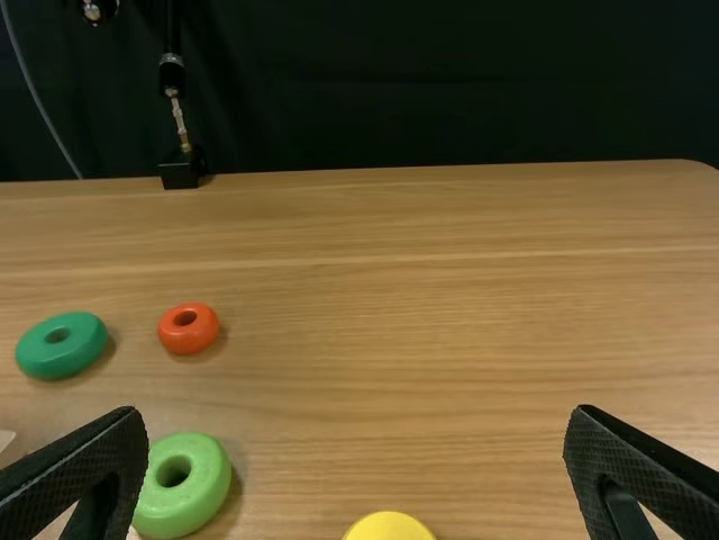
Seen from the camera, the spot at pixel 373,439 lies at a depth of 25.6 cm.
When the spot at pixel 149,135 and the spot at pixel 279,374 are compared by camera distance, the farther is the spot at pixel 149,135.
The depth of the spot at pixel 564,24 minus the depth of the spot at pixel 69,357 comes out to 27.8 cm.
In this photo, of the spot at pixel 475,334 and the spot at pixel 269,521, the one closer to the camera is the spot at pixel 269,521.
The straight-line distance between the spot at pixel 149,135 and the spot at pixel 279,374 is 53.5 cm.
